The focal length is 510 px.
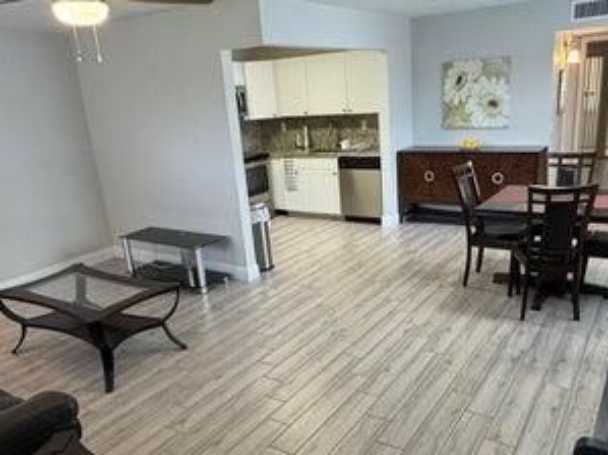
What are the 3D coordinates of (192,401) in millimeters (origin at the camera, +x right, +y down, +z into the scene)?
(-628, 1002, 2896)

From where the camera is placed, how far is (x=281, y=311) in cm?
405

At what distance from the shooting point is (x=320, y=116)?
23.0ft

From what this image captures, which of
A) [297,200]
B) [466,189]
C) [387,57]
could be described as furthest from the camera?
[297,200]

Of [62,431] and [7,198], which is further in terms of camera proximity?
[7,198]

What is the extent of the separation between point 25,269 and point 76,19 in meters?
3.49

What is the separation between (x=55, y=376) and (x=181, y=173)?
224 cm

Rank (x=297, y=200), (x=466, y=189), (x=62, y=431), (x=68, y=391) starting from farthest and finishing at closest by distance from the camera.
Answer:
1. (x=297, y=200)
2. (x=466, y=189)
3. (x=68, y=391)
4. (x=62, y=431)

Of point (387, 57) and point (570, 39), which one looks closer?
point (387, 57)

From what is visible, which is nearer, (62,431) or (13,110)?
(62,431)

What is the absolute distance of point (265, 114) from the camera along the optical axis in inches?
269

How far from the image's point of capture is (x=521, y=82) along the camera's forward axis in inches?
222

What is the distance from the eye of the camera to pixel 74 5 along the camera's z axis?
2.27 meters

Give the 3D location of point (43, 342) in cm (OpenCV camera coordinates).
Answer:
(-192, 87, 384)

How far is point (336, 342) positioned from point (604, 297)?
208 cm

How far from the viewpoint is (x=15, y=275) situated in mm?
4996

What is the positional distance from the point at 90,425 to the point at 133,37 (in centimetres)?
348

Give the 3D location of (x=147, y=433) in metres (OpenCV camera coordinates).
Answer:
(-0.80, 1.08, 2.62)

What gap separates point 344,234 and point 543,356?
3317 mm

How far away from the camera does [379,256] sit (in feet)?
17.0

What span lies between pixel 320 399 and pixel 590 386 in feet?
4.81

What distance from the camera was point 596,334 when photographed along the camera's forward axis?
323 centimetres

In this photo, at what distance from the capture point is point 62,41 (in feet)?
17.2
